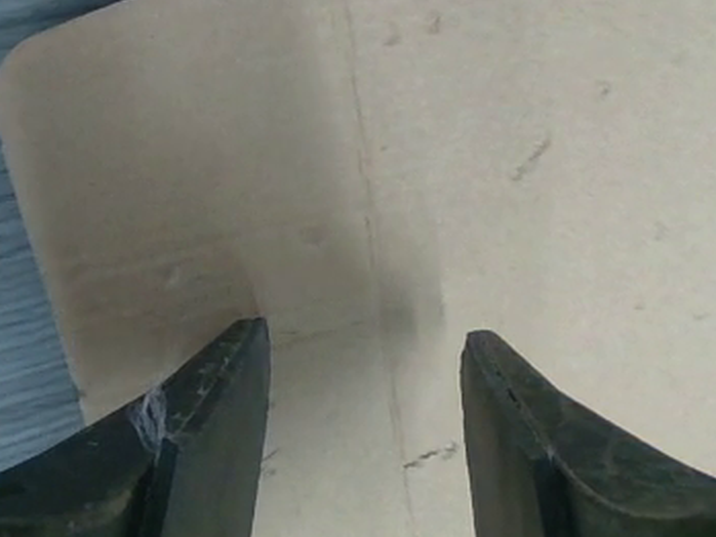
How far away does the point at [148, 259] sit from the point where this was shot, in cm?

14.9cm.

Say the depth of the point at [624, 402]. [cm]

19.7cm.

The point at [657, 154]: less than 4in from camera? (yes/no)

No.

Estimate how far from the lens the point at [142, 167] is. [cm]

14.5cm.

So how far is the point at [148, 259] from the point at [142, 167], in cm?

1.7cm.

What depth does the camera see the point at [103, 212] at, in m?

0.144m.

